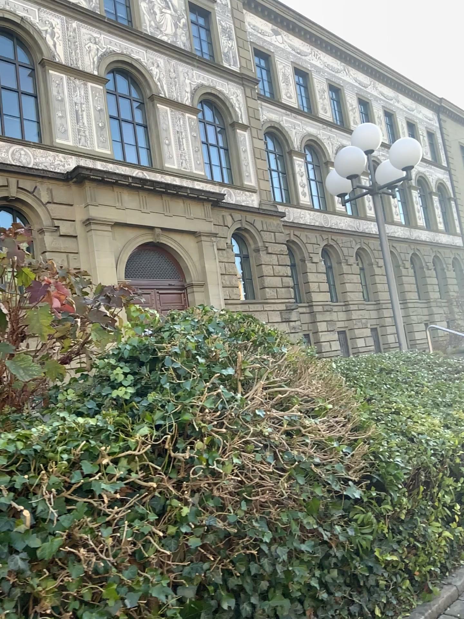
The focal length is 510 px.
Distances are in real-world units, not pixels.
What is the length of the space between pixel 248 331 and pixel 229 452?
40.2 inches

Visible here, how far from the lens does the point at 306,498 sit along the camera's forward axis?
274cm

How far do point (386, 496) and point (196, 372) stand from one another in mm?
1574

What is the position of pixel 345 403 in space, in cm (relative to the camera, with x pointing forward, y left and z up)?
(330, -74, -65)

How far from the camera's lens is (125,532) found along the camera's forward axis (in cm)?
196

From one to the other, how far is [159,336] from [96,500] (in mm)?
1134

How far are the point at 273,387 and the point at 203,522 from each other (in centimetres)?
97

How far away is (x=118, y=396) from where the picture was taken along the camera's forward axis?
253 cm

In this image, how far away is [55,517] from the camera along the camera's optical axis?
1.88m

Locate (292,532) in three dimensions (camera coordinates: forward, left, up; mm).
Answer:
(2518, -302, -1124)

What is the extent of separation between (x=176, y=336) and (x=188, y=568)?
119cm

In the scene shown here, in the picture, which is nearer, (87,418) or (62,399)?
(87,418)

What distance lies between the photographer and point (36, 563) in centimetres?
176

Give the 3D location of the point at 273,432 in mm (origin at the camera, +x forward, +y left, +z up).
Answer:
(2715, -223, -687)

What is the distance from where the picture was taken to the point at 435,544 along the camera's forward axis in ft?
10.7

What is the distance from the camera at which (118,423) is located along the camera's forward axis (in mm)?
2395

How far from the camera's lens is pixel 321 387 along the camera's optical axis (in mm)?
3240

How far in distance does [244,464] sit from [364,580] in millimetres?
1136

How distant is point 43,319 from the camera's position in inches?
111
